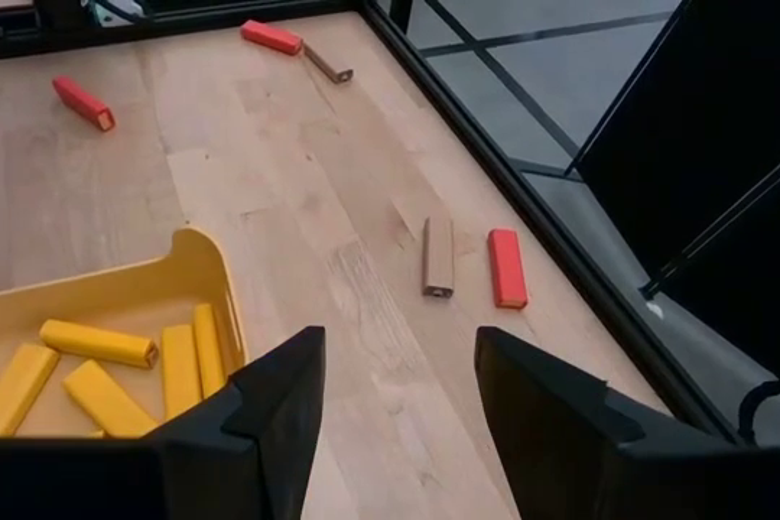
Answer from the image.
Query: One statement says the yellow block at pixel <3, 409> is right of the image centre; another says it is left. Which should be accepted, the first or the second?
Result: the second
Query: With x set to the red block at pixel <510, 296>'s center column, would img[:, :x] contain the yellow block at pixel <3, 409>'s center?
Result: yes
